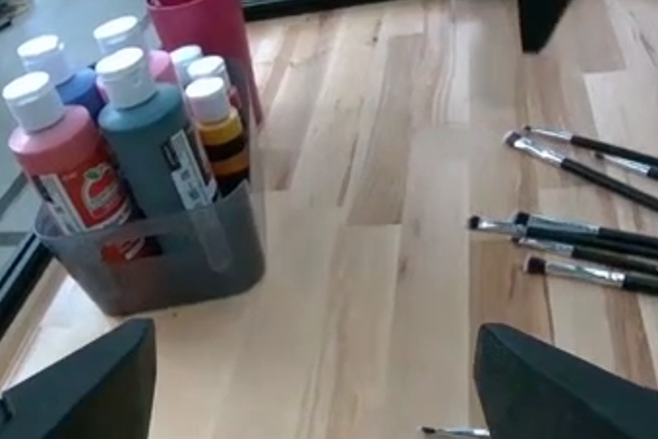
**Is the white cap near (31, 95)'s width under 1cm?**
No

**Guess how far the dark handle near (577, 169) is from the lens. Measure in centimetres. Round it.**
I'd say 42cm.

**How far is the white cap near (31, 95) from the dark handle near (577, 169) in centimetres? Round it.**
It comes to 35cm.

